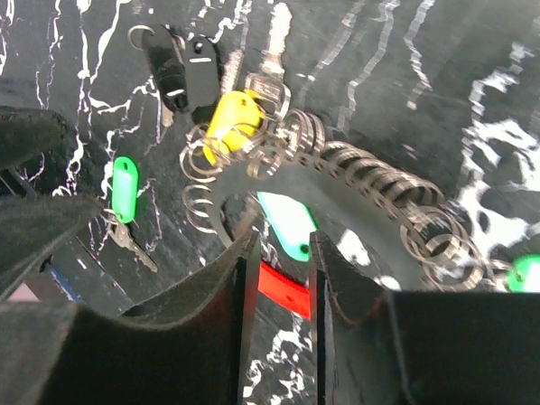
Suppose the planner flips the frame vertically. Which side, right or left, holds the small green tag located at 125,169?
[A] left [B] right

[A]

Supposing the image were spun a quarter turn twice, would the small green tag located at 125,169 lie to the right or left of the yellow key located at 236,120?
[A] left [B] right

[B]

